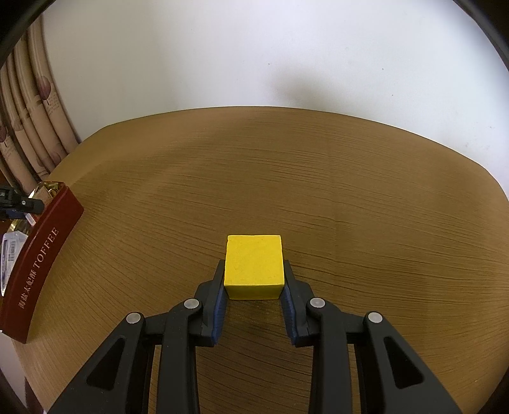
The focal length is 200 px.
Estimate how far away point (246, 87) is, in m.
0.344
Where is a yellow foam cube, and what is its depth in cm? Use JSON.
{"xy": [253, 266], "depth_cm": 10.2}
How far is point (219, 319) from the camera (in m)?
0.081
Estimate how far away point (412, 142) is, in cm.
30.2
